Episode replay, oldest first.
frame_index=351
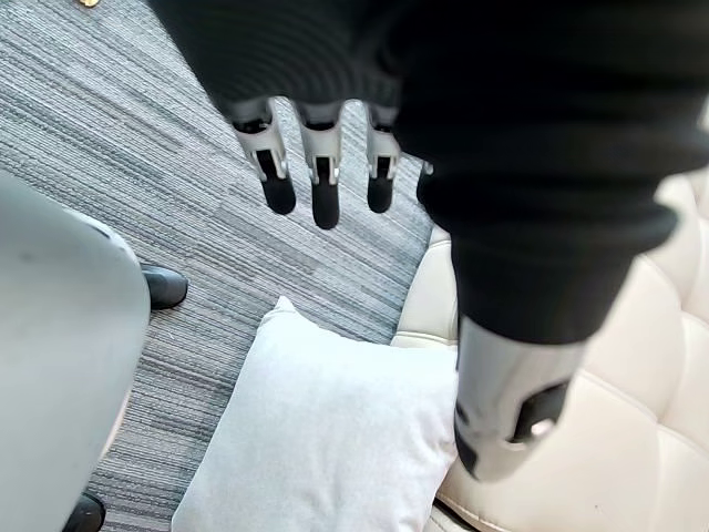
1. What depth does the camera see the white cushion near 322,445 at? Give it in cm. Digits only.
38.6
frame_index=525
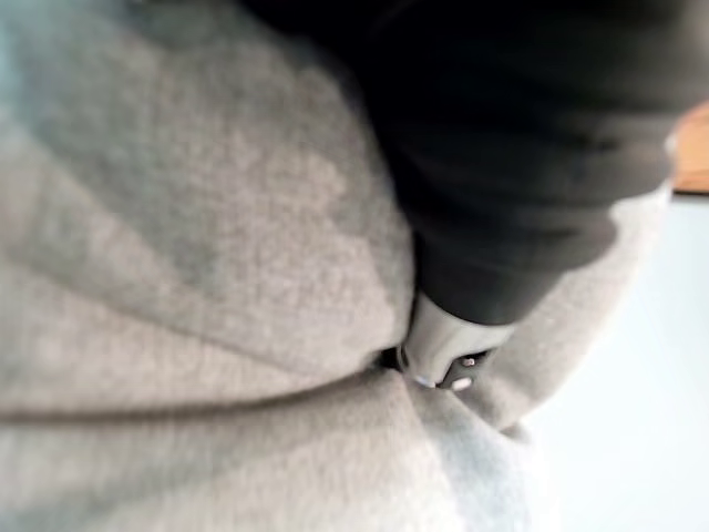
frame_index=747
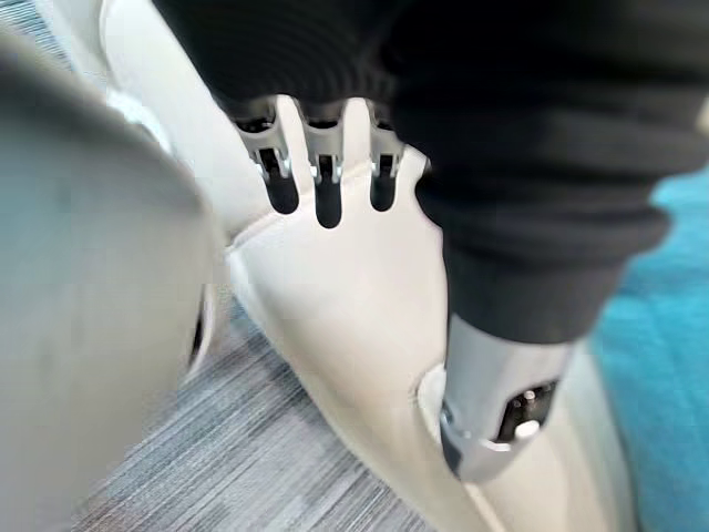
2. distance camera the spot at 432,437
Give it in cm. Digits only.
31.0
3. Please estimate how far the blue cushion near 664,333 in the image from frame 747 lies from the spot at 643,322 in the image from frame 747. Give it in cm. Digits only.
1.4
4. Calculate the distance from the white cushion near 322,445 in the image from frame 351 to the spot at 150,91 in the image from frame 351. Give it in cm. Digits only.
60.4
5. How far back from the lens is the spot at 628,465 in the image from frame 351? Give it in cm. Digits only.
38.1
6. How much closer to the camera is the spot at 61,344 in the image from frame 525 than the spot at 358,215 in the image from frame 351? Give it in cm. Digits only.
66.7
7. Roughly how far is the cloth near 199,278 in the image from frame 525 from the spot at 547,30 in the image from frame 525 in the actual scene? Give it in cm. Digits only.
6.4
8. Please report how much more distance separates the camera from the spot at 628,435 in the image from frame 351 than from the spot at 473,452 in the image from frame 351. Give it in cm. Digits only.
29.6
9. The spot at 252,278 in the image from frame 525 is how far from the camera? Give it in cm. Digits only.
6.3
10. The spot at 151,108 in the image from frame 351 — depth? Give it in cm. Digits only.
54.7
